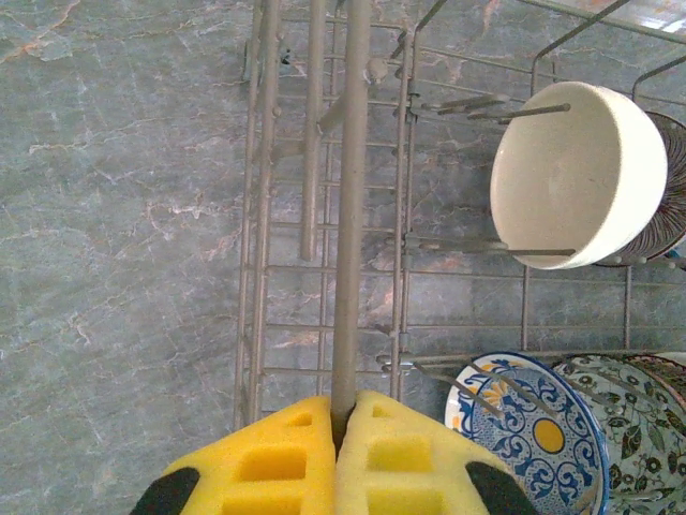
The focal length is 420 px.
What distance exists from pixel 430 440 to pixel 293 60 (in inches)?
12.55

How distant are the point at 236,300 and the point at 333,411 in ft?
0.787

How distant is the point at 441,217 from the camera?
1.179 ft

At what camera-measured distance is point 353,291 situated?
0.273 ft

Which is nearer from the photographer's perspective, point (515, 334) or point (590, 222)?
point (590, 222)

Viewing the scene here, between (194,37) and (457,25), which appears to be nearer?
(194,37)

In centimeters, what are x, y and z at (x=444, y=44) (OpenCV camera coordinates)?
(9.3, -18.6, 36.5)

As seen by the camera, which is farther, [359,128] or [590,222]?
[590,222]

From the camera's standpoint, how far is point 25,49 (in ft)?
0.901

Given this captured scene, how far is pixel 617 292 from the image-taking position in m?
0.414

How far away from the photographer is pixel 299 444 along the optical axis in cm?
7.1

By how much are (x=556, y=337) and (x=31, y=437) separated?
0.422 metres

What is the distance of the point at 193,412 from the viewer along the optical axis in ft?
0.980

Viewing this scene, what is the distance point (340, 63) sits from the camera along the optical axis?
0.335 m

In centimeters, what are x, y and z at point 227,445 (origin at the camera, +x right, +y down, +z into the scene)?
(-1.8, 3.1, 6.9)

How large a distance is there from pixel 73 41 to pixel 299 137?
6.49 inches

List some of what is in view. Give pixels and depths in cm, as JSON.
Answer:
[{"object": "dish rack", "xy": [351, 216], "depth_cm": 8.3}]

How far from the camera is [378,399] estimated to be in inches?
3.35
